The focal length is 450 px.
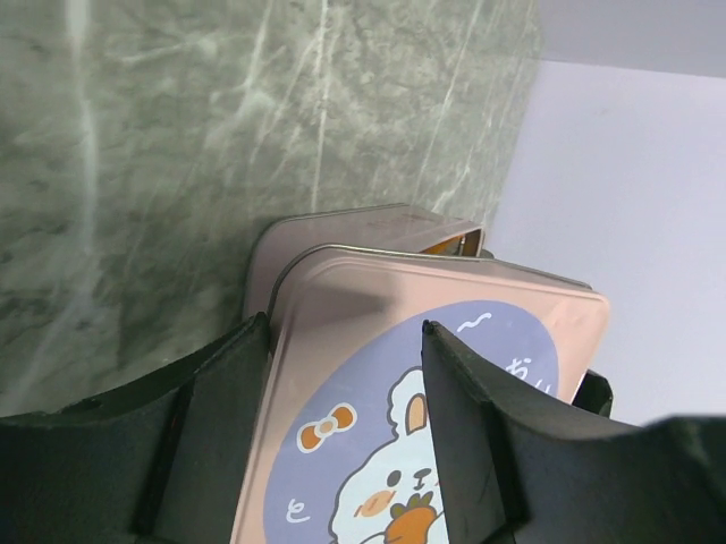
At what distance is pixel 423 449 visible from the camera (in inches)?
8.04

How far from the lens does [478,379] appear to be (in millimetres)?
93

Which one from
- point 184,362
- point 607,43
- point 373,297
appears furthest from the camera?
point 607,43

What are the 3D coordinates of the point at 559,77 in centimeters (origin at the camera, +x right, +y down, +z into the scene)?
(30.4, -30.2, 67.3)

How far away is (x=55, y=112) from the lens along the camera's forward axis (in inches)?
3.99

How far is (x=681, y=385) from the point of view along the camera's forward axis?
0.66 metres

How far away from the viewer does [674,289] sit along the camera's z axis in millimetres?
642

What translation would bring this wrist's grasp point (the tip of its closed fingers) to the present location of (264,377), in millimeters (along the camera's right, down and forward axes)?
(-26, 16, -3)

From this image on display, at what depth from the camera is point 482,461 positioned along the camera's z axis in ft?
0.26

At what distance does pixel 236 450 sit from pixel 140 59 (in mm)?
105

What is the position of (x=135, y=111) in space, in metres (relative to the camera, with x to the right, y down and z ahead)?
(-0.061, -0.044, 0.118)

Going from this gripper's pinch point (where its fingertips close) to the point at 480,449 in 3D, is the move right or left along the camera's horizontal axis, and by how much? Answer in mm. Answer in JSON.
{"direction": "right", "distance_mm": 27}

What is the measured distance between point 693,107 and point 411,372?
2.190ft

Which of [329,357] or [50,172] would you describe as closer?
[50,172]

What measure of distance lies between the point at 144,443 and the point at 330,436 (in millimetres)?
110

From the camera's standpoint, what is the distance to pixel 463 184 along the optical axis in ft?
1.47

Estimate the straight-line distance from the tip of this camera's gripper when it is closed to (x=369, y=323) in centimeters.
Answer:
1.2

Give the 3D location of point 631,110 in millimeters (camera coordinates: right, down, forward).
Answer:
(392, -239, 638)

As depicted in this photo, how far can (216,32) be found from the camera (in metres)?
0.13

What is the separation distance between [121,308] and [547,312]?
17.7 centimetres

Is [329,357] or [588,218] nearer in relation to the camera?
[329,357]

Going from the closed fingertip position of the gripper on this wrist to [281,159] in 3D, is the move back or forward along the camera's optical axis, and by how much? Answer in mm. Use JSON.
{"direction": "forward", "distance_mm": 31}

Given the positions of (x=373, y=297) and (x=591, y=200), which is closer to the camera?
(x=373, y=297)

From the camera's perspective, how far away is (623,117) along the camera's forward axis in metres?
0.64

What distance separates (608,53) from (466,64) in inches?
15.01

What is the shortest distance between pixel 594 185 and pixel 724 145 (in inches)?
6.33

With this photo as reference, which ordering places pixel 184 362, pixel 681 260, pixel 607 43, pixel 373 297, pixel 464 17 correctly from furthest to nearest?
pixel 681 260
pixel 607 43
pixel 464 17
pixel 373 297
pixel 184 362
